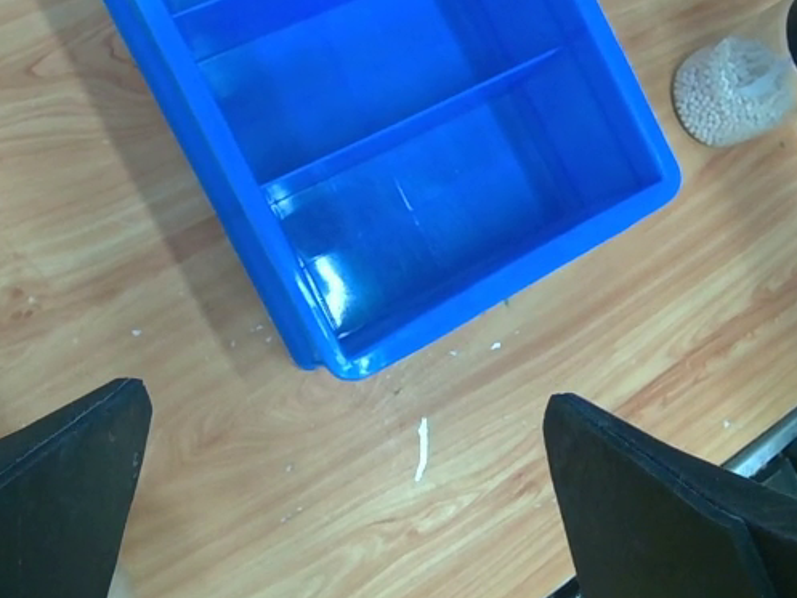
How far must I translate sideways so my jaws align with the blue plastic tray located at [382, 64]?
Right by 0.6 inches
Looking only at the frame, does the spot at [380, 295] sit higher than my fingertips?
Yes
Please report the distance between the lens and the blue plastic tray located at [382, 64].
15.1 inches
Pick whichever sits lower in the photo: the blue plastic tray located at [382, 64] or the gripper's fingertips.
The gripper's fingertips
